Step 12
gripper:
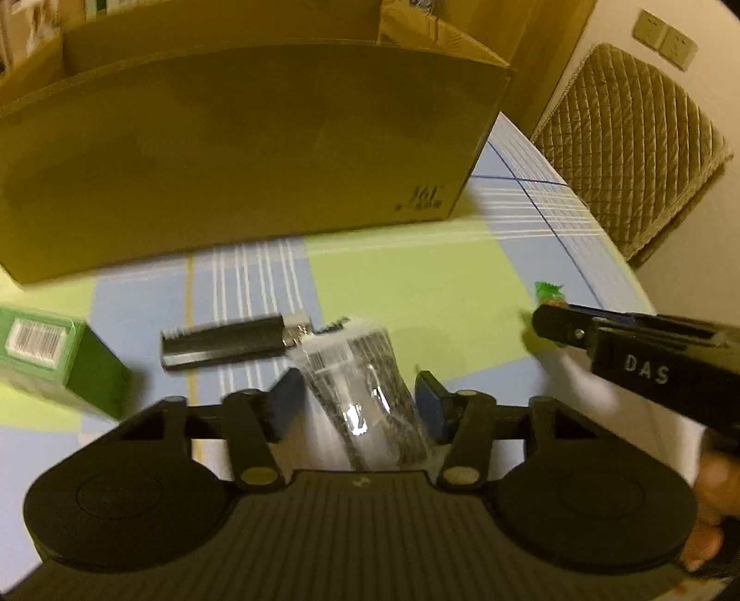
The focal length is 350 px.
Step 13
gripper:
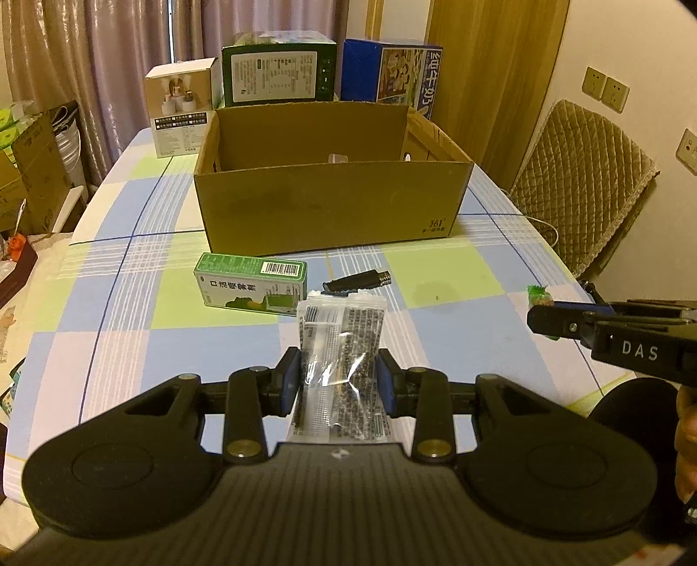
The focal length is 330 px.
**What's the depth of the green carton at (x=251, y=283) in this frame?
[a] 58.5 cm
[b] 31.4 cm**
b

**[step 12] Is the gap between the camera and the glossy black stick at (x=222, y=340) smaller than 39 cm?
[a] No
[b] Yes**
b

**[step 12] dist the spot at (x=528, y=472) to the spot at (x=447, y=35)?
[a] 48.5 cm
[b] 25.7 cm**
b

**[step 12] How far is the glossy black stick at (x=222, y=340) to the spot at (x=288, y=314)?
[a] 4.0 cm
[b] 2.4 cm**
a

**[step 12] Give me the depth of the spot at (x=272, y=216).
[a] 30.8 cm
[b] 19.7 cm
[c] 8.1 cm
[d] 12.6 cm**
b

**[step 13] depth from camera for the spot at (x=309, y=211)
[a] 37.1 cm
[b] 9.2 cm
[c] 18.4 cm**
a

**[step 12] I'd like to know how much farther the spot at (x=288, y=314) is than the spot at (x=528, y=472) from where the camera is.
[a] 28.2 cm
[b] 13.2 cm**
b

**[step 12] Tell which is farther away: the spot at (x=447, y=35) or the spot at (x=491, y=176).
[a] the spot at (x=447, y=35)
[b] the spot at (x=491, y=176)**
b

